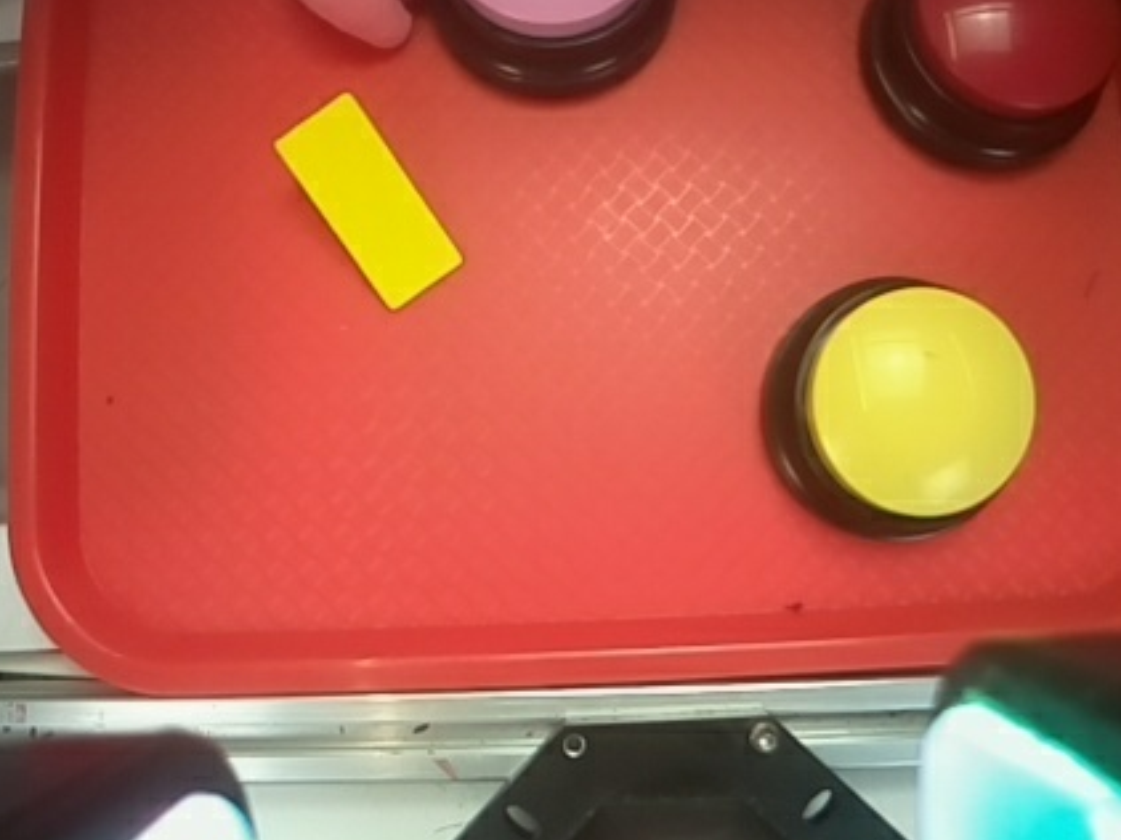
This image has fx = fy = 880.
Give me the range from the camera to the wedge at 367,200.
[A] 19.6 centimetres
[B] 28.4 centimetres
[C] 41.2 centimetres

B

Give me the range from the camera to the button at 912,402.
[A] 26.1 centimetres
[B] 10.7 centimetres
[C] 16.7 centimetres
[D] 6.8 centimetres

A

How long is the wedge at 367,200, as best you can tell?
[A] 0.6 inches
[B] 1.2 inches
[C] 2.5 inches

C

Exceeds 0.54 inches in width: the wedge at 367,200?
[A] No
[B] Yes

B

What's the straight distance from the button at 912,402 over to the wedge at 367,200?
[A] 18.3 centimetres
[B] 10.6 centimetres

A

